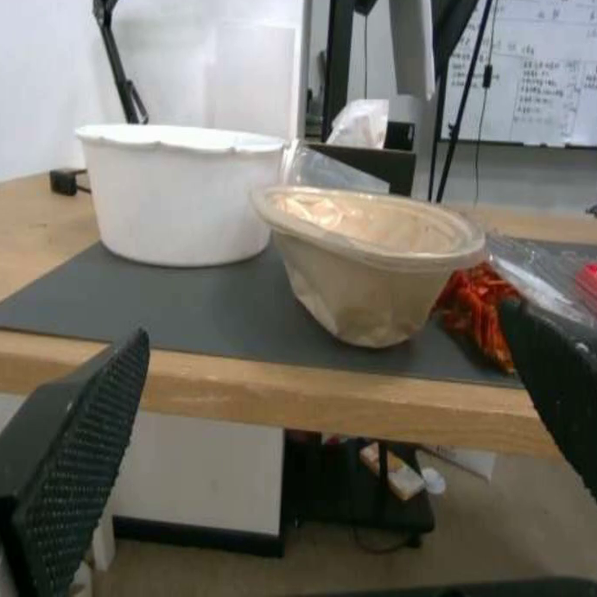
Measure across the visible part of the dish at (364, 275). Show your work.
True size ≈ 12.9 cm
Endpoints: (356, 346), (374, 194)
Size in the image = √((374 − 356)² + (346 − 194)²) = 153 px
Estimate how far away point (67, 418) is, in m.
0.08
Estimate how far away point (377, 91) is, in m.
2.69
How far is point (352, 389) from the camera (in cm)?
26.6
